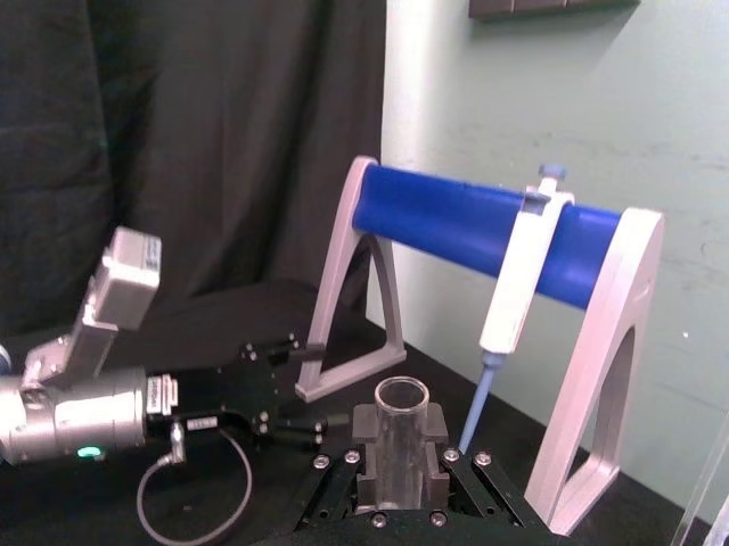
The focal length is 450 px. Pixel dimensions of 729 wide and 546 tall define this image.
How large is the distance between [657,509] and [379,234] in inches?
14.33

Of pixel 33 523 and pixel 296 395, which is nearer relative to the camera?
pixel 33 523

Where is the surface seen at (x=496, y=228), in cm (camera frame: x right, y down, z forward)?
(10.7, -3.7, 36.2)

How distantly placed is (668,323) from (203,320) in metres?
0.692

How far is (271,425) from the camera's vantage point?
33.6 cm

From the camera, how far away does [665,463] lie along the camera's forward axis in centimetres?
70.7

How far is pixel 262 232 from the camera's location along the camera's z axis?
0.805m

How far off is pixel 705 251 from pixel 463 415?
400mm

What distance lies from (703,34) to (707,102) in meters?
0.082

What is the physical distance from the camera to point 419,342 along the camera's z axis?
42.24 inches

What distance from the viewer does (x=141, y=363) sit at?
0.580 meters

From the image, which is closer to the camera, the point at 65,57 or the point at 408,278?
the point at 65,57

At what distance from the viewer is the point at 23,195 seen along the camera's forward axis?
611mm

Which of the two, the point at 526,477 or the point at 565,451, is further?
the point at 526,477

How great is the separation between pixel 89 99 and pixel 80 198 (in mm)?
142

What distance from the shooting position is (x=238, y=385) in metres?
0.354

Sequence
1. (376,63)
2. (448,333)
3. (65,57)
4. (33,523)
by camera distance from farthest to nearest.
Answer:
1. (448,333)
2. (376,63)
3. (65,57)
4. (33,523)

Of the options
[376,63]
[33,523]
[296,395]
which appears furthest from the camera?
[376,63]

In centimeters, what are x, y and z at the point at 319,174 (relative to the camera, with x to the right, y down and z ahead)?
(-8.2, -18.7, 84.3)

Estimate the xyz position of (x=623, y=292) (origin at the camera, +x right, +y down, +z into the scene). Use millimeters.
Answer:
(167, 12, 285)

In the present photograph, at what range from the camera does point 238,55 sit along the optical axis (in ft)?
2.257

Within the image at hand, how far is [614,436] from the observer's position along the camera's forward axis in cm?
39.8

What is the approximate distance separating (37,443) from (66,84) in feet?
1.693
